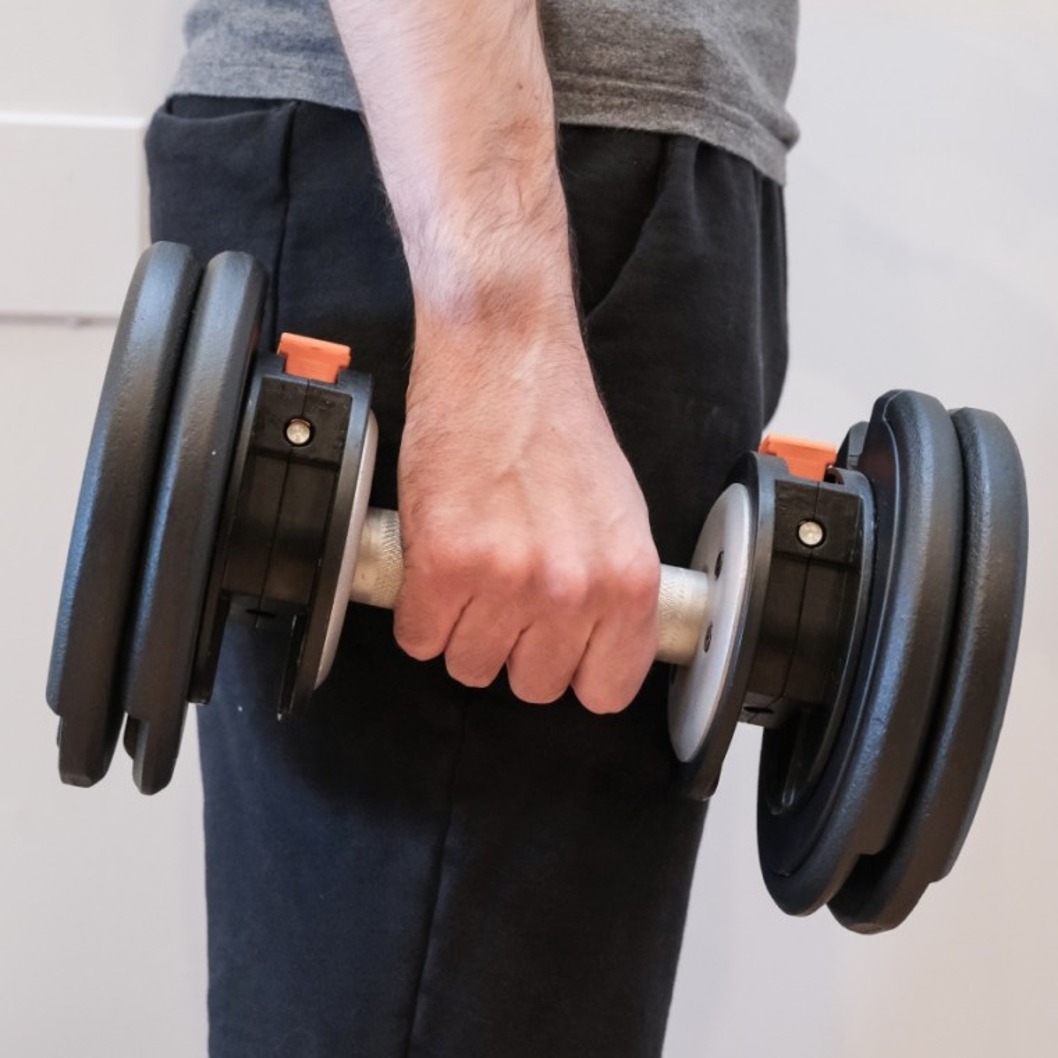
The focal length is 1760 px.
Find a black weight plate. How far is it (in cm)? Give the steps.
Location: (114, 510)
Endpoints: (68, 781), (164, 242)
Size in pixels = sqrt((164 - 68)^2 + (781 - 242)^2) = 547 px
Actual size ≈ 19.3 cm
Distance = focal length * actual size / size in pixels = 1760 * 19.3 / 547 = 62.1 cm
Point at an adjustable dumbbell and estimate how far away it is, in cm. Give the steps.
Location: (744, 627)
Endpoints: (82, 487), (1008, 682)
Size in pixels = sqrt((1008 - 82)^2 + (682 - 487)^2) = 946 px
Actual size ≈ 34.8 cm
Distance = focal length * actual size / size in pixels = 1760 * 34.8 / 946 = 64.7 cm
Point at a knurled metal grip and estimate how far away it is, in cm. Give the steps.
Location: (670, 596)
Endpoints: (358, 557), (706, 618)
Size in pixels = sqrt((706 - 358)^2 + (618 - 557)^2) = 353 px
Actual size ≈ 14.1 cm
Distance = focal length * actual size / size in pixels = 1760 * 14.1 / 353 = 70.3 cm
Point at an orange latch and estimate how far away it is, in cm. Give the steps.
Location: (313, 357)
Endpoints: (279, 348), (348, 365)
Size in pixels = sqrt((348 - 279)^2 + (365 - 348)^2) = 71 px
Actual size ≈ 2.7 cm
Distance = focal length * actual size / size in pixels = 1760 * 2.7 / 71 = 66.9 cm
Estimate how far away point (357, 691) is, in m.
0.72
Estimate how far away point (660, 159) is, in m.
0.73
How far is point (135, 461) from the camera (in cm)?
61.4
